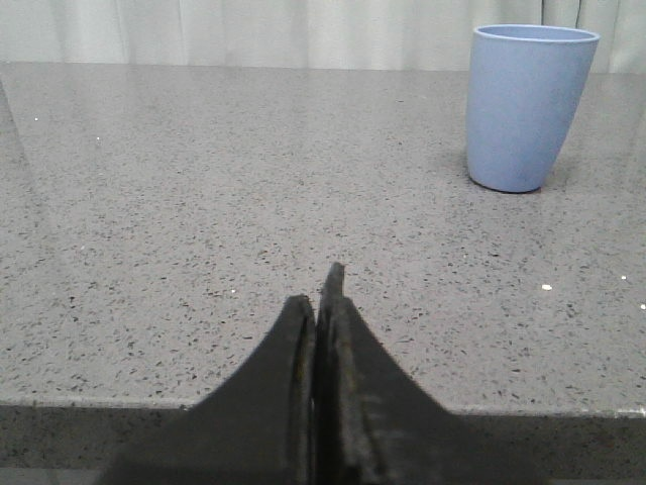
What's the biggest dimension of the cup?
122 millimetres.
Distance of the cup from the lens?
309 millimetres.
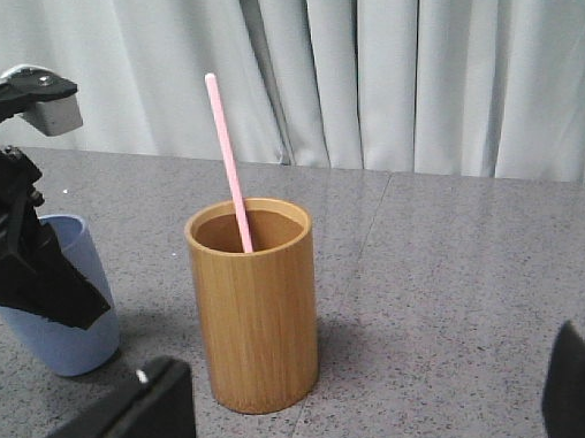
Distance of the cup at column 255, row 297 from the lens?
349 millimetres.
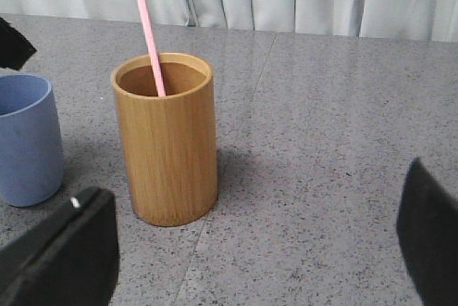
Distance of the cup at column 167, row 132 from the lens?
349 millimetres.
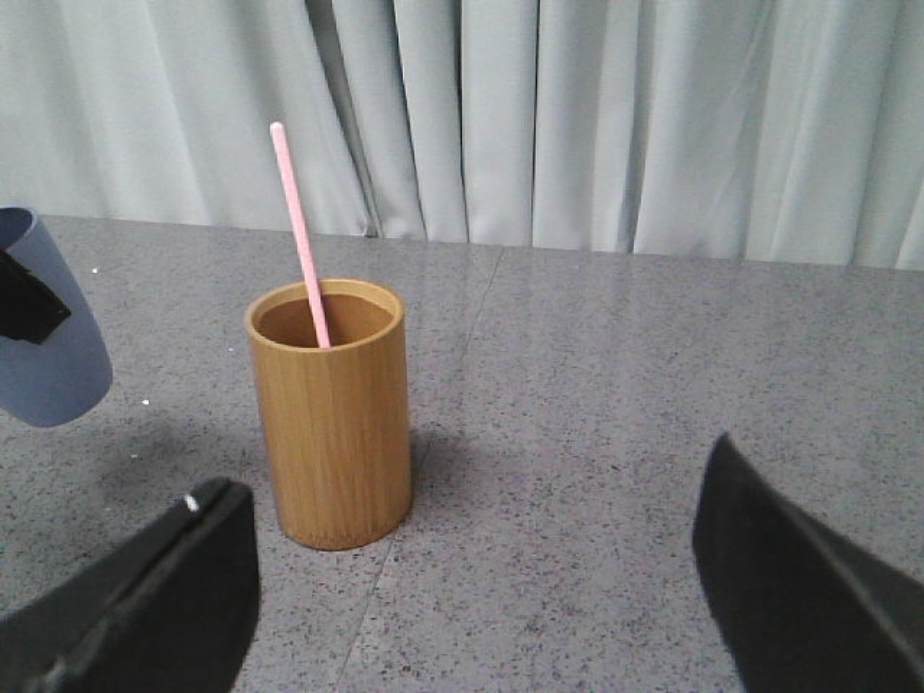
Distance of the cup at column 332, row 403 from the lens?
349 millimetres.
